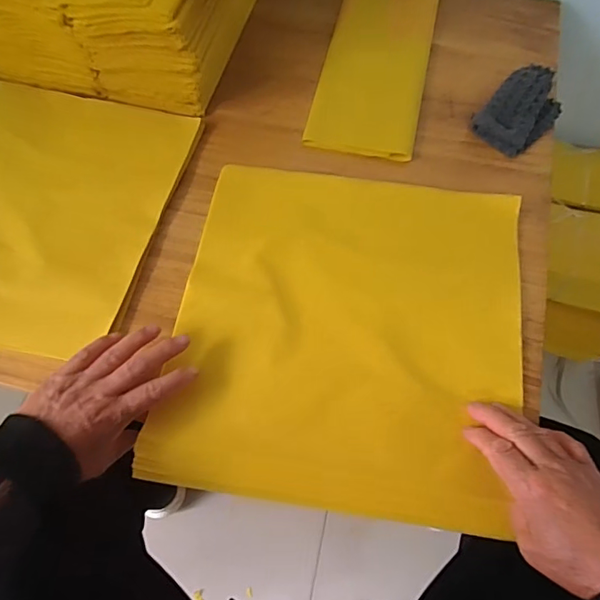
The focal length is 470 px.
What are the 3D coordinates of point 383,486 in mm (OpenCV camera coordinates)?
(70, 154, 383)

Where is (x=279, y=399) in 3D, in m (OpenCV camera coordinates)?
(-0.018, 0.089, 0.414)

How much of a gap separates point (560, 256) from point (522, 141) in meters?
0.273

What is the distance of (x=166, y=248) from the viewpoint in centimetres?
48.1

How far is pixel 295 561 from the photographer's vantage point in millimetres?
758

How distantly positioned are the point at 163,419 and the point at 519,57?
58.0cm

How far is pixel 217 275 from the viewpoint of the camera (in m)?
0.457

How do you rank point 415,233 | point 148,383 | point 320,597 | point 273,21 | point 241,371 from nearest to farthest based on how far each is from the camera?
point 148,383 → point 241,371 → point 415,233 → point 273,21 → point 320,597

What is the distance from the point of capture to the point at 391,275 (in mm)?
450

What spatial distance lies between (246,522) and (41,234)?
56.4cm

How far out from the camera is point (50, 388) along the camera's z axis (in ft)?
1.223

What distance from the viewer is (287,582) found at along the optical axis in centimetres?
74.8

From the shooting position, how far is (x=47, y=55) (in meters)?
0.522

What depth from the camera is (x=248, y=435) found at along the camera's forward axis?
0.403 meters

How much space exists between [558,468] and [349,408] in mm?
164

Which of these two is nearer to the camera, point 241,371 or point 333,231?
point 241,371

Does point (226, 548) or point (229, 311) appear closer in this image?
point (229, 311)

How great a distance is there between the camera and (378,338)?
429mm

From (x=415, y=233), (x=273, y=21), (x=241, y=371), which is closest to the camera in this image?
(x=241, y=371)

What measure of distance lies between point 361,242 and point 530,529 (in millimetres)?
276

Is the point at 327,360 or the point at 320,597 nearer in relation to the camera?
the point at 327,360

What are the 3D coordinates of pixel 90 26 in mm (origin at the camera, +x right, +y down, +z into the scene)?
(-213, -279, 481)

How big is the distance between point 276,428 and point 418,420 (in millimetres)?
123
